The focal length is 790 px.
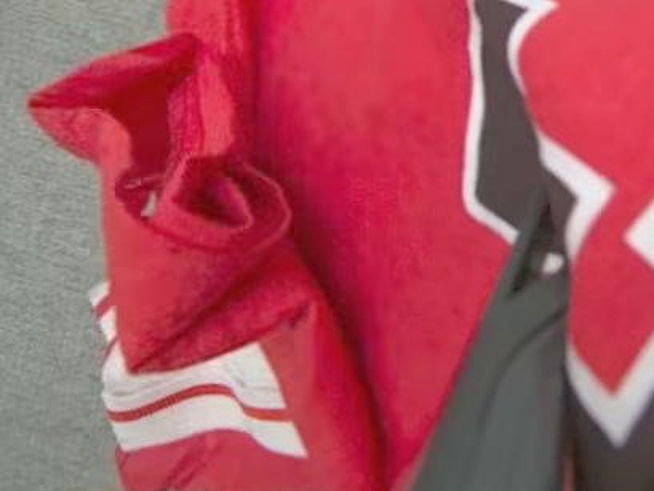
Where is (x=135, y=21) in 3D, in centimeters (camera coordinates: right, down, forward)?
(-5.6, -6.8, 25.8)

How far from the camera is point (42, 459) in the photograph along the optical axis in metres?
0.261

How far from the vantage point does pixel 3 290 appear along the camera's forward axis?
0.265 meters

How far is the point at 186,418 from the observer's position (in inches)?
8.86

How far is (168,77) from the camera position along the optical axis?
0.626 ft

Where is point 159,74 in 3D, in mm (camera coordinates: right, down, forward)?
(-36, -38, 189)

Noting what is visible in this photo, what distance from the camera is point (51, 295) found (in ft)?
0.854

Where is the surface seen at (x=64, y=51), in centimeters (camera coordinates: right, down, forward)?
(-7.6, -5.9, 26.4)

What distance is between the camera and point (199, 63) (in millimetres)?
192

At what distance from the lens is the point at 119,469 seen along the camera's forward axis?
0.781 ft

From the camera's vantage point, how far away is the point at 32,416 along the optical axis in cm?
26.2

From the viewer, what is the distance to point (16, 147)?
266mm
